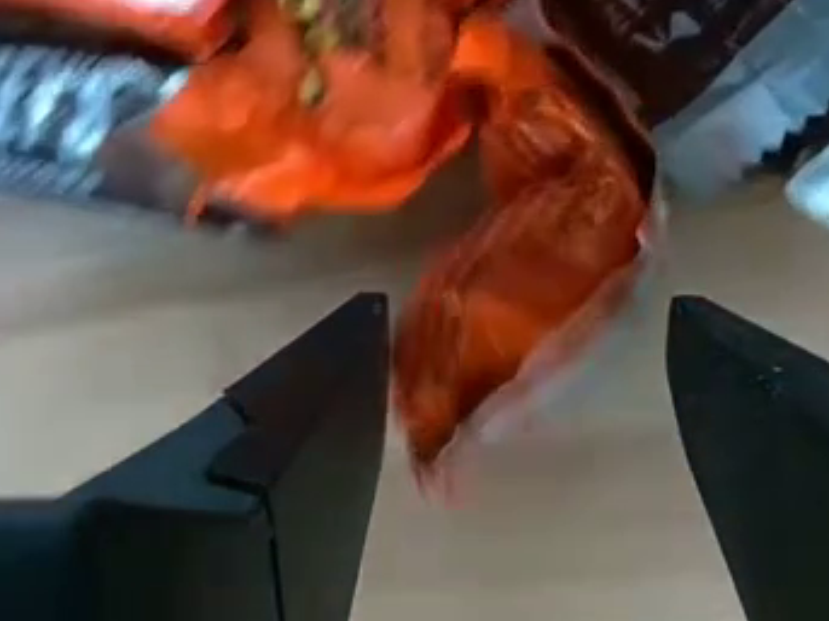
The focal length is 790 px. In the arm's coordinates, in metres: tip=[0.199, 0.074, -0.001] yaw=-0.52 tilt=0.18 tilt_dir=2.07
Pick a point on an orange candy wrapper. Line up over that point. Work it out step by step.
Orange candy wrapper: pixel (516, 269)
Spot straight below the gripper: (553, 339)
Offset right in the image ≈ -0.005 m
Offset up in the image ≈ 0.011 m
Image right, in the arm's axes = (cos(yaw), sin(yaw)) = (cos(-0.52), sin(-0.52)) = (0.868, -0.497)
Image up, in the arm's axes = (-sin(yaw), cos(yaw)) = (0.497, 0.868)
Move = offset right * image right + offset up * image up = -0.005 * (0.868, -0.497) + 0.011 * (0.497, 0.868) = (0.001, 0.012) m
Target = tip + move = (0.199, 0.074) + (0.001, 0.012) = (0.200, 0.086) m
Distance to move = sqrt(0.001^2 + 0.012^2) = 0.012 m
Lined up before the move (within 0.02 m)? 0.012 < 0.02, so yes
